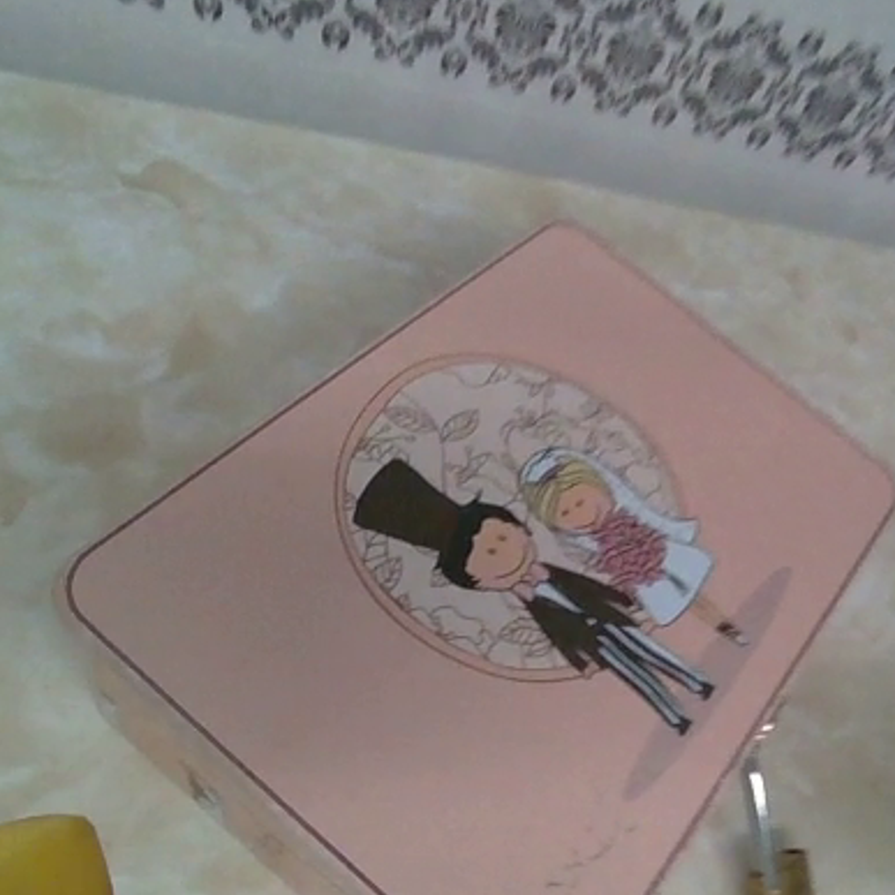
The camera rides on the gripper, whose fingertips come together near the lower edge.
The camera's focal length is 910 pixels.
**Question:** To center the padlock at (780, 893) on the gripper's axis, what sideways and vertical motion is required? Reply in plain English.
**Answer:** 0.079 m to the right and 0.186 m down, then it's aligned.

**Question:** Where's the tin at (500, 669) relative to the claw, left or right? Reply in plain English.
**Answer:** Left, no doubt.

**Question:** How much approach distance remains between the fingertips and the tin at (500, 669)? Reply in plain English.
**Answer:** Approximately 0.150 m.

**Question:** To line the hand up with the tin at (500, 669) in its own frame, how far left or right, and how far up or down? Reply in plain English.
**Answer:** To center the tin at (500, 669) on the tool axis, the gripper moves 0.017 m to the left and 0.077 m down.

